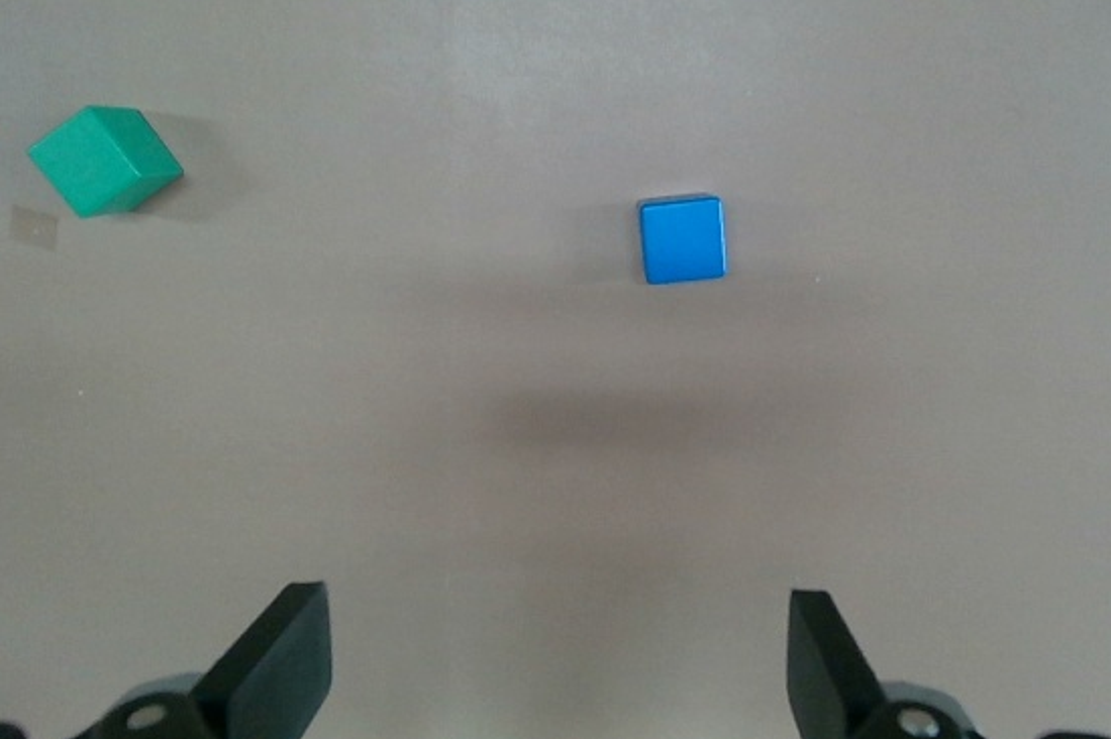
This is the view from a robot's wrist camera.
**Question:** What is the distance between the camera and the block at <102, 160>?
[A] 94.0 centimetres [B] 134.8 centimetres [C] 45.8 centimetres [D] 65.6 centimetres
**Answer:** [C] 45.8 centimetres

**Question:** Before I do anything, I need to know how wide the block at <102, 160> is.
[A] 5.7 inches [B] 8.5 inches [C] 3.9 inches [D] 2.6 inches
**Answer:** [D] 2.6 inches

